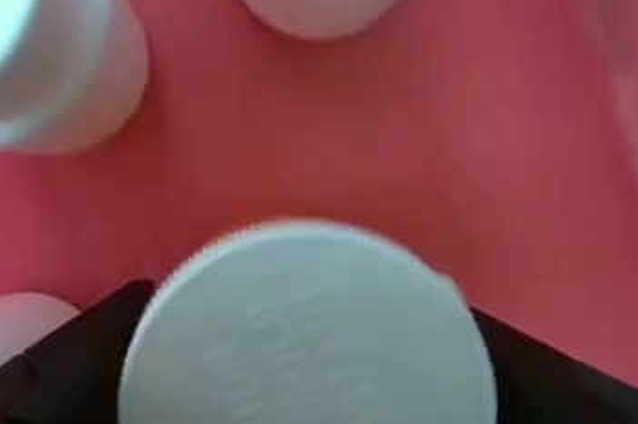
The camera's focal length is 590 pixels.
**Question:** Would a gripper moving from the white-capped pill bottle at <306, 382> to the round white cap at <198, 300> need to go rightward in the frame? Format: JSON
**Answer:** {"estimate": "no"}

**Question:** If the picture were mirrored horizontally, on which side of the round white cap at <198, 300> would the white-capped pill bottle at <306, 382> show up, left or right? Format: JSON
**Answer:** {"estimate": "left"}

**Question:** Compared with the white-capped pill bottle at <306, 382>, does the round white cap at <198, 300> have more room between it and the photo's top edge? Format: JSON
**Answer:** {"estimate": "no"}

